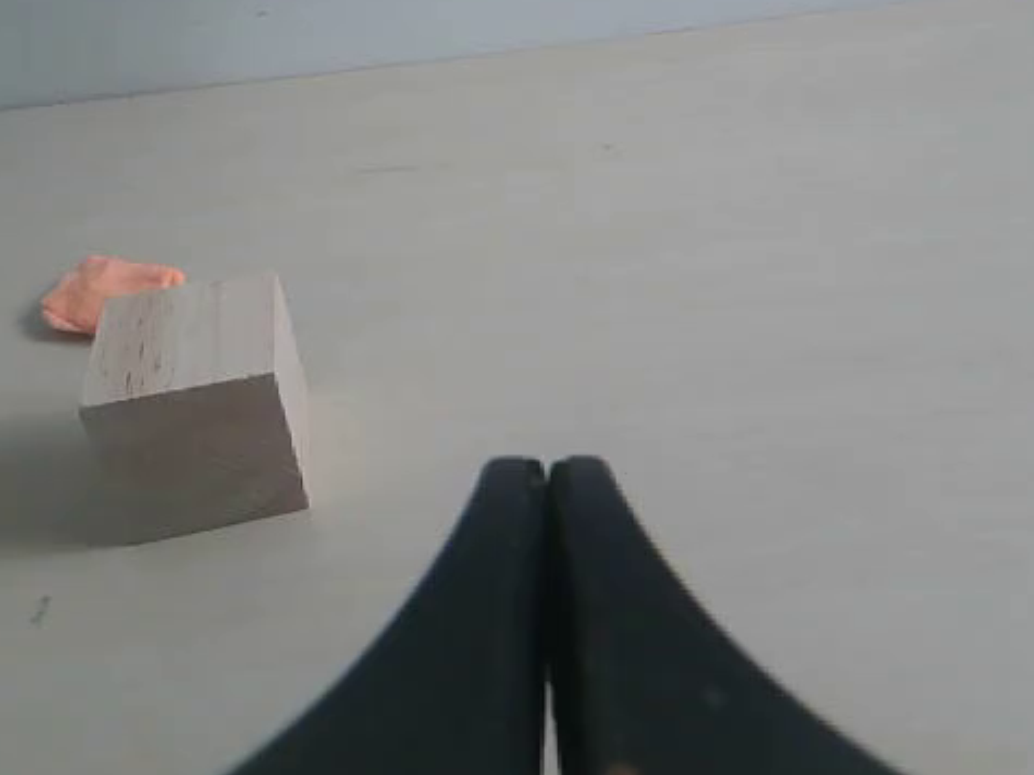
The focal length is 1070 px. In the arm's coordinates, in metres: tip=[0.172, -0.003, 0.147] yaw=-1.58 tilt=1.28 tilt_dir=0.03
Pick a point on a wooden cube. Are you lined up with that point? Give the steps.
Wooden cube: at (199, 403)
Where the gripper would land if it went straight down: below the image
Offset right in the image ≈ -0.116 m
Offset up in the image ≈ 0.158 m
Image right, in the arm's axes = (cos(yaw), sin(yaw)) = (cos(-1.58), sin(-1.58)) = (-0.009, -1.000)
Image up, in the arm's axes = (-sin(yaw), cos(yaw)) = (1.000, -0.009)
Move = offset right * image right + offset up * image up = -0.116 * (-0.009, -1.000) + 0.158 * (1.000, -0.009) = (0.159, 0.115) m
New position = tip + move = (0.172, -0.003) + (0.159, 0.115) = (0.331, 0.112) m
Length of the move = sqrt(0.159^2 + 0.115^2) = 0.196 m
Lined up (within 0.02 m)? 0.196 >= 0.02, so no
